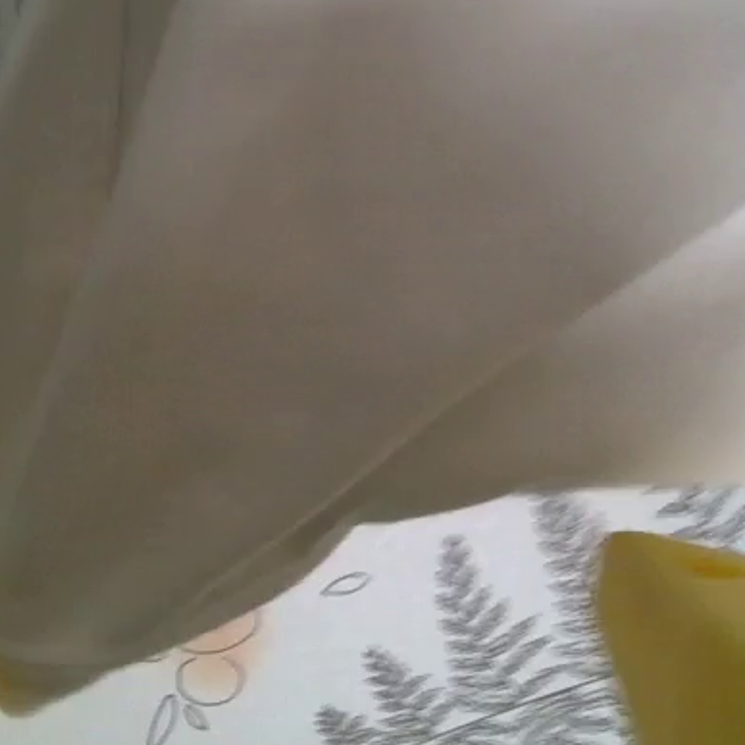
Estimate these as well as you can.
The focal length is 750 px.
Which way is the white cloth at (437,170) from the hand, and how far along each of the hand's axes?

Right 1.7 centimeters, up 4.7 centimeters, forward 1.6 centimeters

